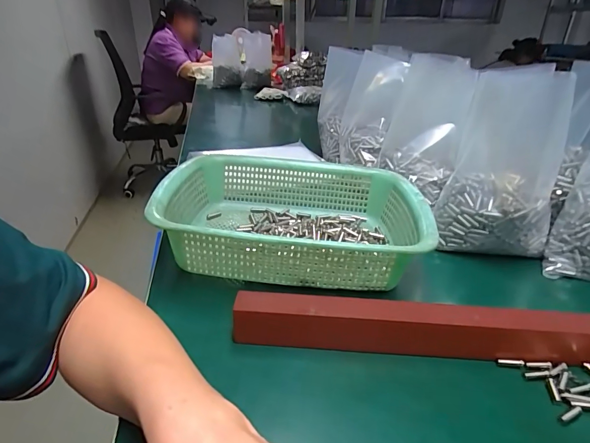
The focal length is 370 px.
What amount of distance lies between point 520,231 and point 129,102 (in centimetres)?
220.6

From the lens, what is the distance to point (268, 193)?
546mm

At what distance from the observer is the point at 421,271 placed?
1.715 ft

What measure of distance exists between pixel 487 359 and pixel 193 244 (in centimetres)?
28.5

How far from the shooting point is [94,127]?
7.220ft

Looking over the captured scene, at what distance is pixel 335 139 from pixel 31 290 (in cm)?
61.8

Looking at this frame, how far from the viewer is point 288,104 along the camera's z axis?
4.524 ft

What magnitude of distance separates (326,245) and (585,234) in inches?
12.33

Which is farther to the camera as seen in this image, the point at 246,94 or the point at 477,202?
the point at 246,94

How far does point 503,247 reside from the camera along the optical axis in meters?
0.457

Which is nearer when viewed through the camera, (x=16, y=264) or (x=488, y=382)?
(x=16, y=264)

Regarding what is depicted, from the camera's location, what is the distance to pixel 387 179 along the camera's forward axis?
51.6cm

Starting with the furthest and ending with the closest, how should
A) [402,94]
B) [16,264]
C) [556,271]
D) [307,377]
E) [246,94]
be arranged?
[246,94]
[402,94]
[556,271]
[307,377]
[16,264]

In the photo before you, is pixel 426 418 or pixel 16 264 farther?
pixel 426 418

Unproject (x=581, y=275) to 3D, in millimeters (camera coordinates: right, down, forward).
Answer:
(335, 63, 439)

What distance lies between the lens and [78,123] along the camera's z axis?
2.217 m

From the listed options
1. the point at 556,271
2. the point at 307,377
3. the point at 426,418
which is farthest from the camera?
the point at 556,271

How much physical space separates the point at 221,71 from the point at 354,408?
1.585m

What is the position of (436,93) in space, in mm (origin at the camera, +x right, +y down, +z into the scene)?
(207, -187, 549)

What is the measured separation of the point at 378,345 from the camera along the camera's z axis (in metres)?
0.321

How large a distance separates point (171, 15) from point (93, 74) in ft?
1.810

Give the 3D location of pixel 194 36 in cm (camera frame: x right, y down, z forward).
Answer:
(-58.2, -107.3, 217.4)

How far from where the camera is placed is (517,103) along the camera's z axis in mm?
482
